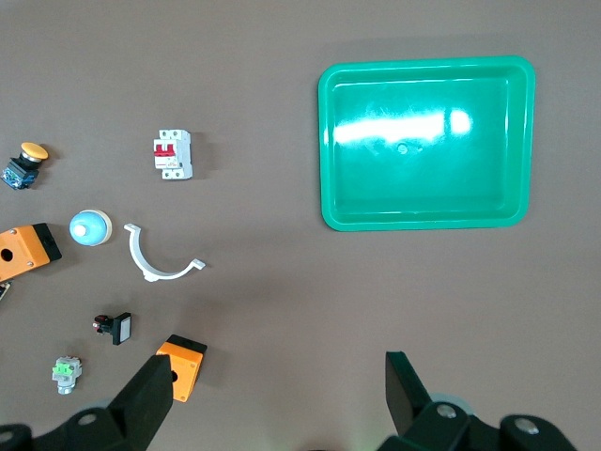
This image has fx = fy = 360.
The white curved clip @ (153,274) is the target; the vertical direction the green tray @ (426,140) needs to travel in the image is down.
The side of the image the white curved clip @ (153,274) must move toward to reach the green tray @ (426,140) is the right.
